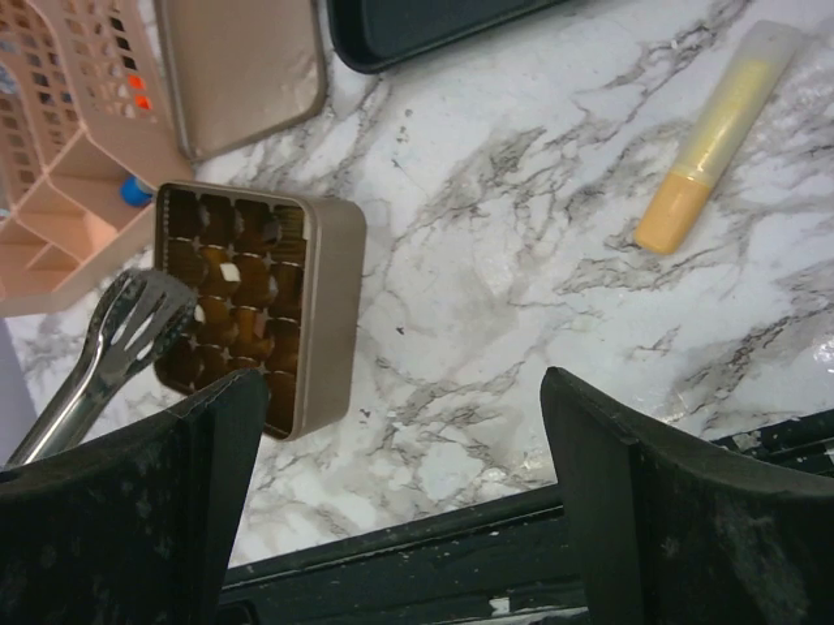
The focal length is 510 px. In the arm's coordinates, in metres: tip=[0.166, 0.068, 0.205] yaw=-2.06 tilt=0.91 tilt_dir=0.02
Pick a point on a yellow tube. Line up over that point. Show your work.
Yellow tube: pixel (710, 143)
Going straight down, the gripper lands at: (583, 317)
Error right in the picture ≈ 0.067 m
Error up in the picture ≈ 0.092 m
Picture right, in the arm's axes = (cos(yaw), sin(yaw)) = (cos(-2.06), sin(-2.06)) = (-0.470, -0.883)
Picture up, in the arm's axes = (-sin(yaw), cos(yaw)) = (0.883, -0.470)
Move = error right × picture right + error up × picture up = 0.067 × (-0.470, -0.883) + 0.092 × (0.883, -0.470) = (0.050, -0.102) m
New position = tip + move = (0.166, 0.068) + (0.050, -0.102) = (0.216, -0.034) m
Distance to move = √(0.050² + (-0.102)²) = 0.114 m
Lined up already (within 0.02 m)? 0.114 ≥ 0.02, so no
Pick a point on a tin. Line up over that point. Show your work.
Tin: pixel (332, 313)
Going straight down, the gripper lands at: (583, 317)
Error right in the picture ≈ -0.174 m
Error up in the picture ≈ -0.001 m
Picture right, in the arm's axes = (cos(yaw), sin(yaw)) = (cos(-2.06), sin(-2.06)) = (-0.470, -0.883)
Picture up, in the arm's axes = (-sin(yaw), cos(yaw)) = (0.883, -0.470)
Move = error right × picture right + error up × picture up = -0.174 × (-0.470, -0.883) + (-0.001) × (0.883, -0.470) = (0.081, 0.154) m
New position = tip + move = (0.166, 0.068) + (0.081, 0.154) = (0.247, 0.222) m
Distance to move = √(0.081² + 0.154²) = 0.174 m
Lined up already (within 0.02 m)? 0.174 ≥ 0.02, so no
